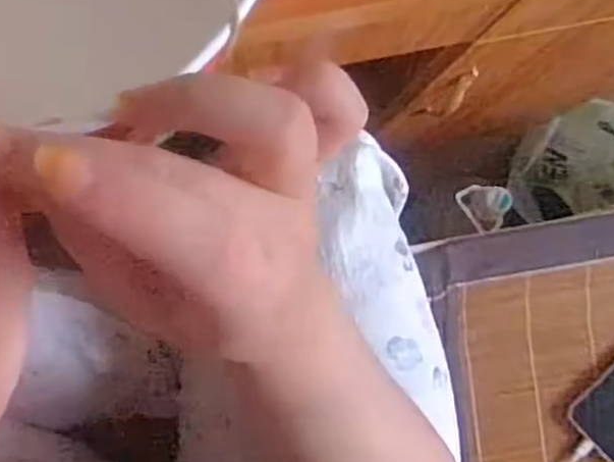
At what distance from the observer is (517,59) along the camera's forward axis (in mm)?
939

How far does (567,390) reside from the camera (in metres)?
0.688

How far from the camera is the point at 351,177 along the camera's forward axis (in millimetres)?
480

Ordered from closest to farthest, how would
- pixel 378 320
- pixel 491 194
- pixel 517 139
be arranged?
pixel 378 320 < pixel 491 194 < pixel 517 139

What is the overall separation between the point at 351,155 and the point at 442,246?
8.59 inches

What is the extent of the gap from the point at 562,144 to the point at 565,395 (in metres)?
0.423

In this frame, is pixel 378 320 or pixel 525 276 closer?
pixel 378 320

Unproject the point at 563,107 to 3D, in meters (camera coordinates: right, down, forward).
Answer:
(0.327, -0.161, 0.947)

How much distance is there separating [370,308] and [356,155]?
0.106 m

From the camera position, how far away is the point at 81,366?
0.513 metres

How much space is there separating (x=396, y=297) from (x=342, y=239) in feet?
0.187

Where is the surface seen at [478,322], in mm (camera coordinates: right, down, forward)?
(167, 92, 718)

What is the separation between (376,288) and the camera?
478 millimetres

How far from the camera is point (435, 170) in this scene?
0.949 metres

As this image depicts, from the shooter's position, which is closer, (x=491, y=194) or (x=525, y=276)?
(x=525, y=276)

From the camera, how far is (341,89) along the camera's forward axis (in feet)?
0.675

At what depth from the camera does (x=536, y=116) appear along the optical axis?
98.1 centimetres

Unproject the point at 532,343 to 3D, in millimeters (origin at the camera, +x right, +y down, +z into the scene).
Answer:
(211, 108, 694)

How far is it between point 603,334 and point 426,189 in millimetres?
338

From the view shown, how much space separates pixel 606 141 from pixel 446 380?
0.601 m

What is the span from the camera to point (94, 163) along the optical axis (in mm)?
146

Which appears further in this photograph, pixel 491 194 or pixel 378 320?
pixel 491 194

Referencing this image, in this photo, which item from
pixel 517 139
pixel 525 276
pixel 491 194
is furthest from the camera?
pixel 517 139
